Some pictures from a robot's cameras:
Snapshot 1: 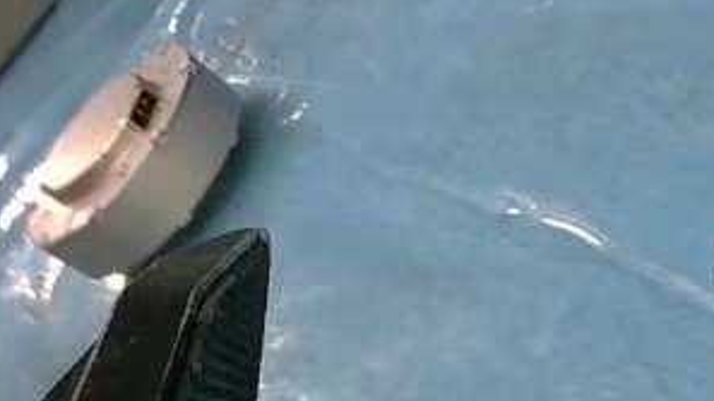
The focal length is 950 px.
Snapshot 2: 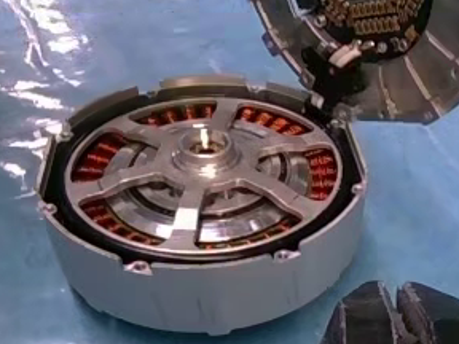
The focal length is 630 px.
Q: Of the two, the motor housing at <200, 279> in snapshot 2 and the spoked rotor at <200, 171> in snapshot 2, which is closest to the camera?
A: Comparing how far the motor housing at <200, 279> in snapshot 2 and the spoked rotor at <200, 171> in snapshot 2 are from the camera, the nearer is the motor housing.
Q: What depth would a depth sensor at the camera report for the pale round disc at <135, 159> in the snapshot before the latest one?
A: The distance between the lens and the pale round disc at <135, 159> in the snapshot before the latest one is 32.7 cm.
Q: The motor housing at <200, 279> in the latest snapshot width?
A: The span of the motor housing at <200, 279> in the latest snapshot from edge to edge is 8.4 cm.
